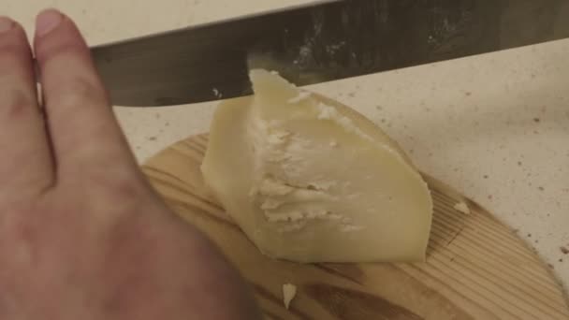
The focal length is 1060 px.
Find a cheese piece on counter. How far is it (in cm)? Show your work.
Pixel: (315, 179)
Opposite edges: (212, 121), (426, 240)
Apparent size = sqrt((426 - 212)^2 + (240 - 121)^2) = 245 px
Actual size: about 9.0 cm
Depth = focal length * actual size / apparent size = 1060 * 9.0 / 245 = 38.9 cm
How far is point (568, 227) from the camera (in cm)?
42.6
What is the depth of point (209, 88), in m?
0.389
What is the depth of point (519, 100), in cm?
48.4
